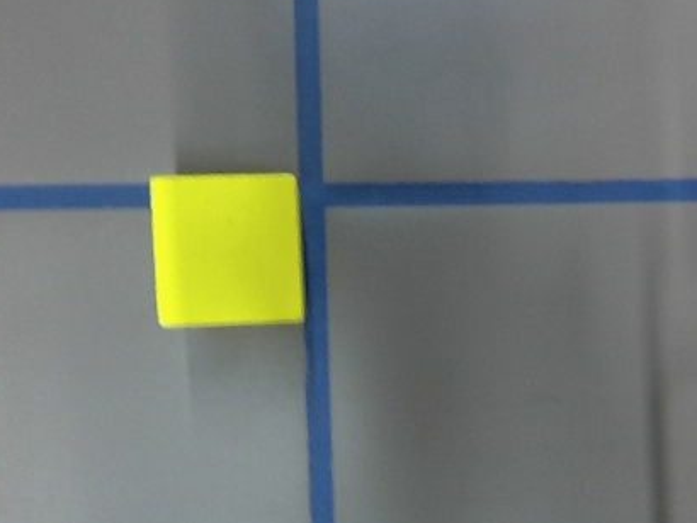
Question: Looking at this photo, what's the depth of the surface at (x=680, y=277) in inches?
Answer: 13.0 inches

Question: Tell me whether the surface at (x=573, y=428) is closer to the camera than the surface at (x=191, y=287). Reply YES or NO.
Answer: NO

Question: What's the range from the camera to the surface at (x=658, y=48) in inches?
Answer: 13.1 inches

Question: how far away is the surface at (x=113, y=403) from the camera in this shot
I need it in inches.
Answer: 12.7 inches

Question: How far is the surface at (x=191, y=287) to the surface at (x=624, y=388) in inches?
Answer: 7.3 inches

